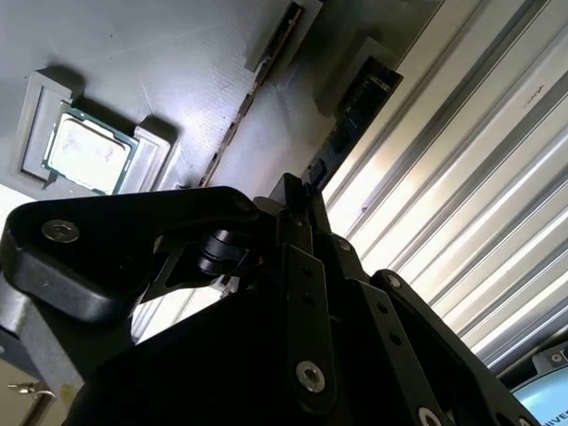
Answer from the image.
How far is the surface at (392, 251) from where the picture was taken? Give it in centimetres. Number only.
=> 22.3
What distance is the surface at (186, 82) from the camera at? Give it in centimetres. Number only.
=> 16.7
depth check: the surface at (372, 87) vs the surface at (208, 86), which is farther
=> surface at (208, 86)
camera to the surface at (285, 21) distance pls
Give it in centimetres. Number only.
=> 15.4
